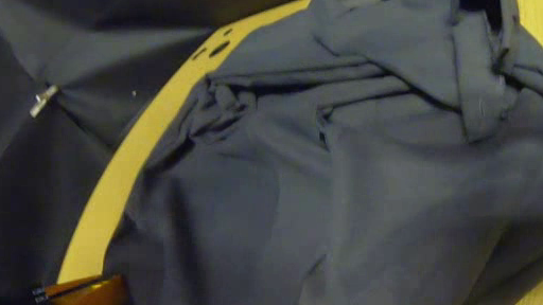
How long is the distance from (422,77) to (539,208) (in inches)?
6.02

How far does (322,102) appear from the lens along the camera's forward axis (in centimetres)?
30.2

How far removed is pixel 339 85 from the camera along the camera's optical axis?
30.5 centimetres

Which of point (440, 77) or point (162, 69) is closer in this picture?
point (440, 77)

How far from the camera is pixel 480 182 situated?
0.16 m

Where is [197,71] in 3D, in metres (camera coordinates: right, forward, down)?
(-0.168, 0.703, -0.193)

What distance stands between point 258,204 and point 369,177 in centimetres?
10.9

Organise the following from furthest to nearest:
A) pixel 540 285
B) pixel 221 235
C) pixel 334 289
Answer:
pixel 221 235 > pixel 334 289 > pixel 540 285

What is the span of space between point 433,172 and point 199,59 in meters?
0.69

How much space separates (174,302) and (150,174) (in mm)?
207

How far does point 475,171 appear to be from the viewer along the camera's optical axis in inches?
6.62

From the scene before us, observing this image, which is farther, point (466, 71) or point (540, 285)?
point (466, 71)

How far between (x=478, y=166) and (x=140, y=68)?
1.01 m

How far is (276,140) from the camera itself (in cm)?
28.4

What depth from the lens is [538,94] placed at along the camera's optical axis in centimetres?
17.1

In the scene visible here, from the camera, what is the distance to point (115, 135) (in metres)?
1.07

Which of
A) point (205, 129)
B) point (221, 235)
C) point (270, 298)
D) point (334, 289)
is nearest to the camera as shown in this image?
point (334, 289)

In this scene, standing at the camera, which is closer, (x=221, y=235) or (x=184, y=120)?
(x=221, y=235)

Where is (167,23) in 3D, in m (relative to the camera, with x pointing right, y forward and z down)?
(-0.314, 0.839, -0.388)

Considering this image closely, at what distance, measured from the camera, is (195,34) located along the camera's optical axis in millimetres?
883

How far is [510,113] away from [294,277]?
19.1cm

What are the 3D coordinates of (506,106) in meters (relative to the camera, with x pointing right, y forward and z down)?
(0.153, 0.187, -0.041)

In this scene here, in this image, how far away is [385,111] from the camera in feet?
0.85
